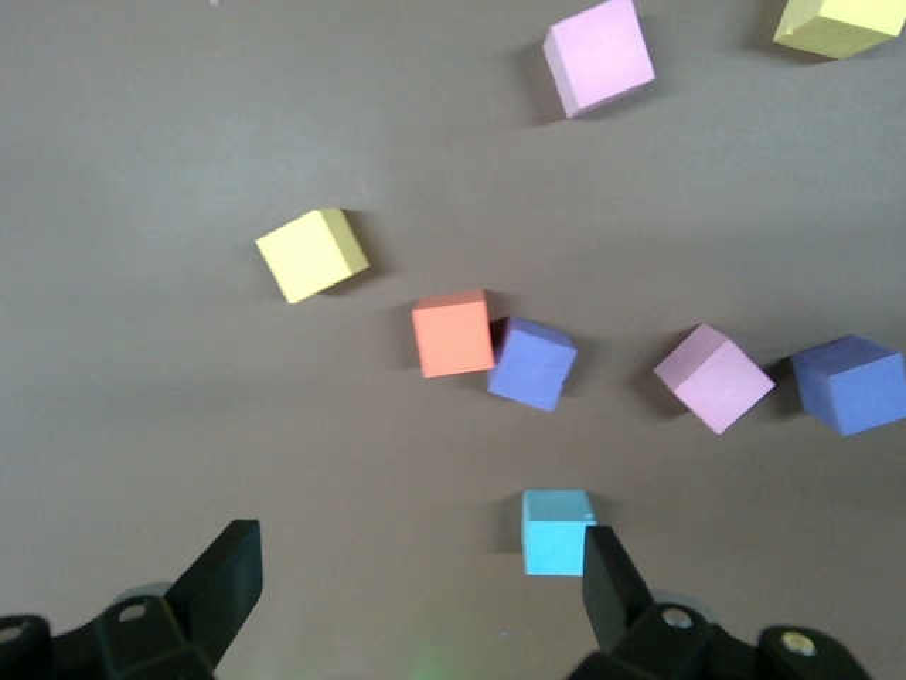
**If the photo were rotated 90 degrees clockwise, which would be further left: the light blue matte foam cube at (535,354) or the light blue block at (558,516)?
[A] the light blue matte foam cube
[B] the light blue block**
B

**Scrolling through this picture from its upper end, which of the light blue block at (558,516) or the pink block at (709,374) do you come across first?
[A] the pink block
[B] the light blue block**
A

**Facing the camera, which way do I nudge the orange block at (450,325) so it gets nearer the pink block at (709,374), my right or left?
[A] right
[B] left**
B

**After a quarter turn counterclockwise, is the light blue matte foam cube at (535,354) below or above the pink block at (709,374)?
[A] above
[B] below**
B

